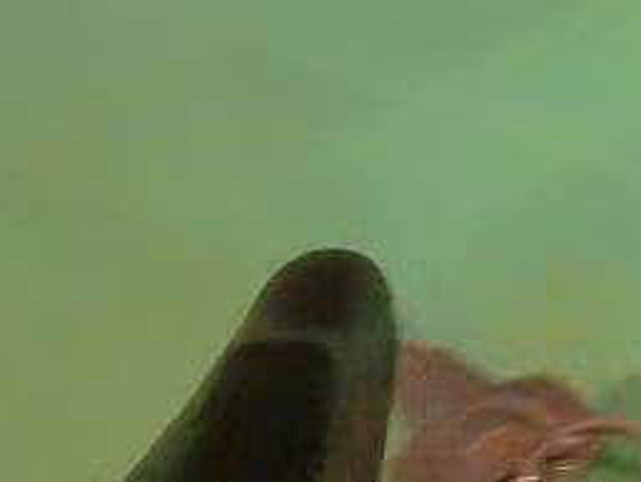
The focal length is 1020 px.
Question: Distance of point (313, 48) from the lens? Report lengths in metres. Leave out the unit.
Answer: 0.233

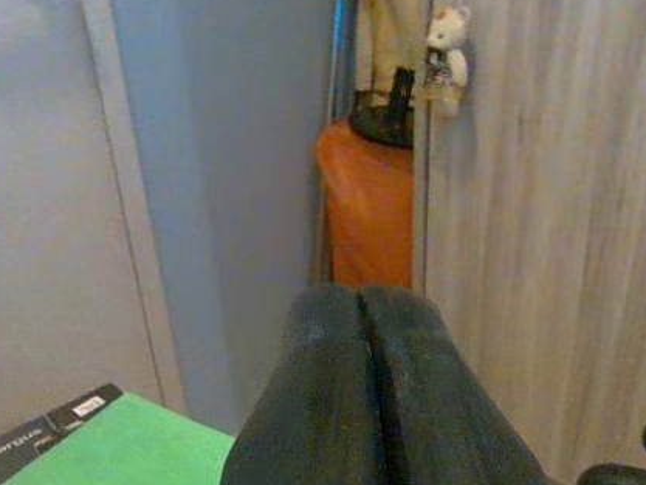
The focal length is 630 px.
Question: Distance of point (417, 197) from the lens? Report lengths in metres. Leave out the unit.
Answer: 0.859

